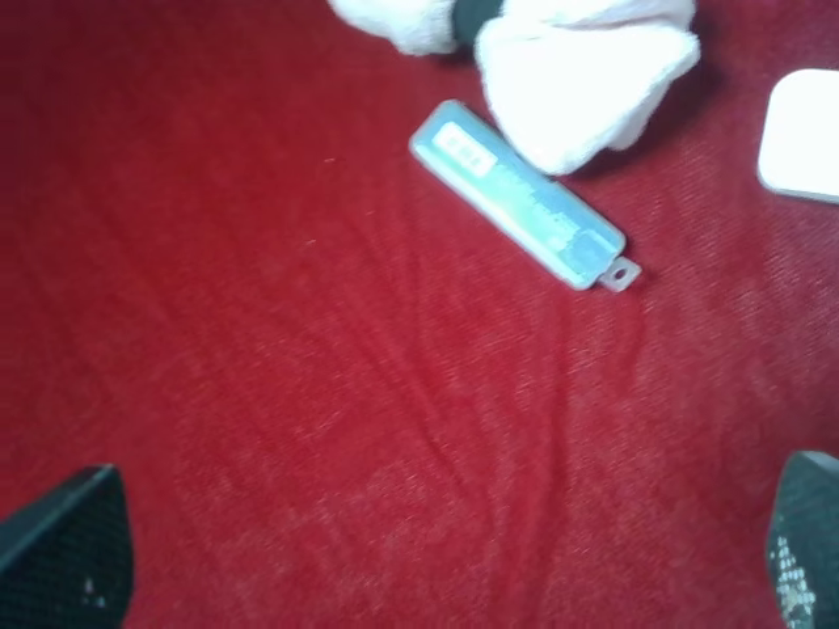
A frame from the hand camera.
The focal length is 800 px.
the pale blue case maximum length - 143 mm
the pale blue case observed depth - 423 mm
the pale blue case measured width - 37 mm
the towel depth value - 372 mm
